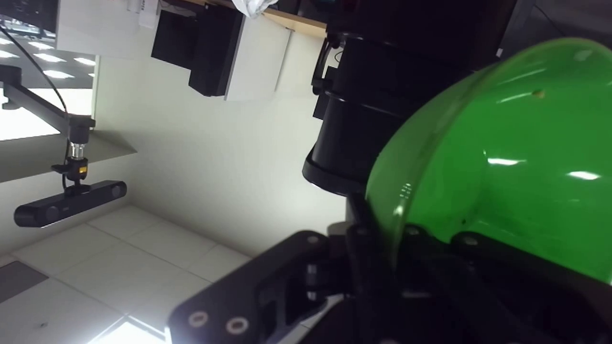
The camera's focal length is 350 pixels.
Which is nearest the camera out of the spot at 253,143 and the tan crumb near 538,93? Answer in a sentence.
=> Of the spot at 253,143 and the tan crumb near 538,93, the lower depth value goes to the tan crumb near 538,93.
Which is nearest the camera out of the spot at 386,54 and the spot at 110,158? Answer in a sentence.
=> Of the spot at 386,54 and the spot at 110,158, the lower depth value goes to the spot at 386,54.
Which is nearest the camera out of the spot at 343,269 and the spot at 179,89? Answer in a sentence.
=> Of the spot at 343,269 and the spot at 179,89, the lower depth value goes to the spot at 343,269.
Which is nearest the camera out of the spot at 60,209 and the spot at 310,222? Answer in a sentence.
=> Of the spot at 60,209 and the spot at 310,222, the lower depth value goes to the spot at 60,209.
